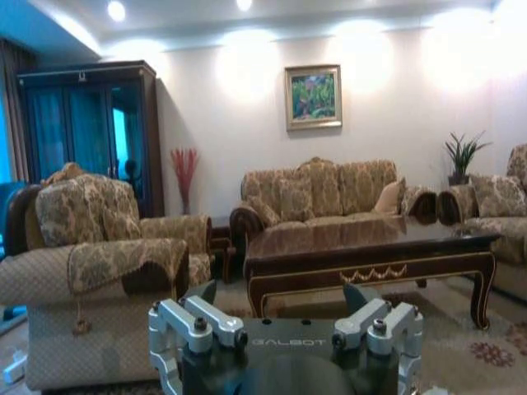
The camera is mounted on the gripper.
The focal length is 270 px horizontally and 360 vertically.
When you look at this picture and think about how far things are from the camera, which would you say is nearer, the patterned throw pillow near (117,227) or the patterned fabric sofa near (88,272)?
patterned fabric sofa
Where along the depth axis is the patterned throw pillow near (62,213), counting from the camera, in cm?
151.5
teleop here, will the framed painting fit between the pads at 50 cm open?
No.
